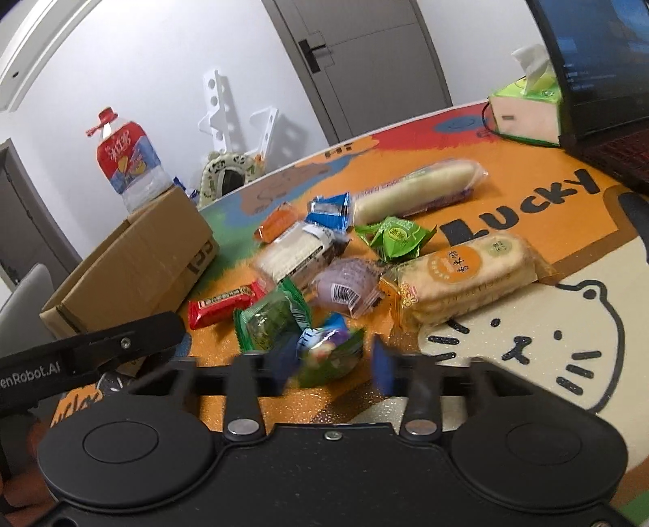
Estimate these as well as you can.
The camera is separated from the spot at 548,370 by 4.6 in.
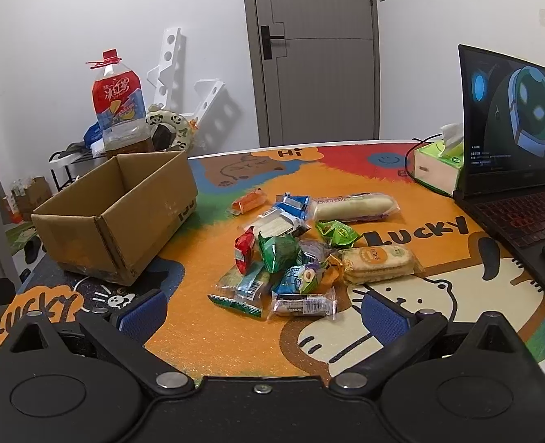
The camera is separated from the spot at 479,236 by 14.5 in.
